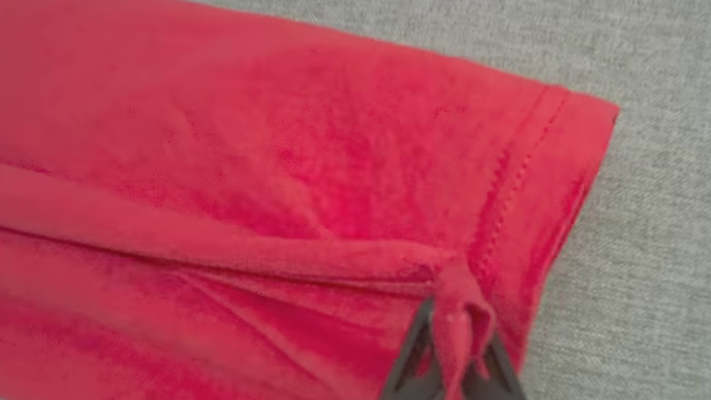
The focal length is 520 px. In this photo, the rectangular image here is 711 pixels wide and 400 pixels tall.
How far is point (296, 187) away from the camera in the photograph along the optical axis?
0.129 meters

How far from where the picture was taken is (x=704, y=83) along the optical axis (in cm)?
12.6

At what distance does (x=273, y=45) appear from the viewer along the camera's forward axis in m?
0.141

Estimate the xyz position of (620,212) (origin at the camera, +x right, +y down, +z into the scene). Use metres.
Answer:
(0.065, 0.003, 0.119)

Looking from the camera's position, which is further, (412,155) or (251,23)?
(251,23)

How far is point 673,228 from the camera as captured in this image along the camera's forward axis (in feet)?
0.376

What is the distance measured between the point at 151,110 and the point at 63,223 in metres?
0.037

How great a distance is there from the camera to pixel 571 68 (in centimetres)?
13.5

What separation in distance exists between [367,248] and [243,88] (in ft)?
0.176

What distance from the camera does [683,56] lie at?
13.0 centimetres

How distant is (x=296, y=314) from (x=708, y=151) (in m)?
0.110

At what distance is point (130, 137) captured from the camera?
0.472ft

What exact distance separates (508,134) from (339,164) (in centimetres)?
4.1

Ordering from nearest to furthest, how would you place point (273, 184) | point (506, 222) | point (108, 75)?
point (506, 222) < point (273, 184) < point (108, 75)

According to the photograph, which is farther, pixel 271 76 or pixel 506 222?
pixel 271 76

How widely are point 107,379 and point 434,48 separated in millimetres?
124

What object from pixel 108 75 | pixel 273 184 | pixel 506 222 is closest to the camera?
pixel 506 222

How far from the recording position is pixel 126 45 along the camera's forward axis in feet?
0.508

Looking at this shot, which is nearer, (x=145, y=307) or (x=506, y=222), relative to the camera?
(x=506, y=222)

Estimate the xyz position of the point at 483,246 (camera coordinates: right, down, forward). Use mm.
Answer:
(28, 10, 111)

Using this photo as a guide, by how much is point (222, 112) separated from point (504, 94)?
0.070m

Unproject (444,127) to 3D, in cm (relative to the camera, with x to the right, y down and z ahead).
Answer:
(2.0, -1.6, 11.9)

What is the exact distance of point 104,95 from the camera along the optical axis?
149 millimetres
